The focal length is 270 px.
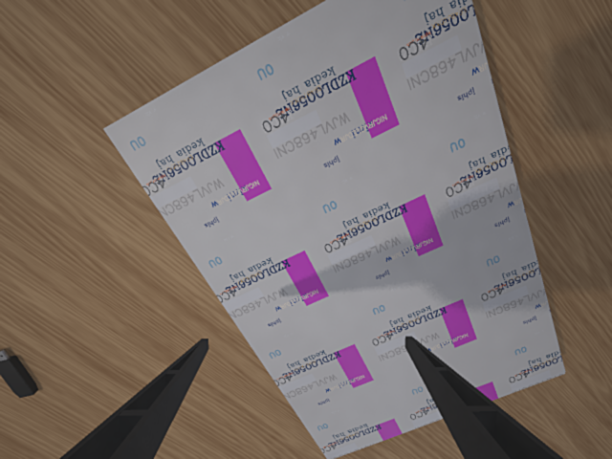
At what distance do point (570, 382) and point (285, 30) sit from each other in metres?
0.296

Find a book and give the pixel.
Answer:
(355,211)

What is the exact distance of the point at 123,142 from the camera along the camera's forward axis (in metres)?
0.127

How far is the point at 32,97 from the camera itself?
137 mm

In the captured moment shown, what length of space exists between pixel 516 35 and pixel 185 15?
160mm

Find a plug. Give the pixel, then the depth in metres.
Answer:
[16,375], 0.181 metres

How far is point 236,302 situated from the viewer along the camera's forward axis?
6.04 inches

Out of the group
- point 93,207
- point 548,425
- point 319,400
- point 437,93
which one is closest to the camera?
point 437,93

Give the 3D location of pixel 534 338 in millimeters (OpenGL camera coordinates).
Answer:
(139, -67, -166)

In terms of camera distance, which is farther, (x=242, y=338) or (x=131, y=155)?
(x=242, y=338)

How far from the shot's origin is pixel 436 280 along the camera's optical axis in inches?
5.99

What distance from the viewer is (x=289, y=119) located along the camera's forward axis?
0.125 metres

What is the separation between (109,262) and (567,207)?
274 millimetres

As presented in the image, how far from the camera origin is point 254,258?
0.478ft

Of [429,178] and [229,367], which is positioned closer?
[429,178]

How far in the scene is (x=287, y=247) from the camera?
0.144 m

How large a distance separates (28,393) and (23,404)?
2.1 centimetres

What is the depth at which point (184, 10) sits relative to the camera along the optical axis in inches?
5.01

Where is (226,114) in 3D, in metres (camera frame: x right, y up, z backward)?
(-0.036, 0.053, -0.124)
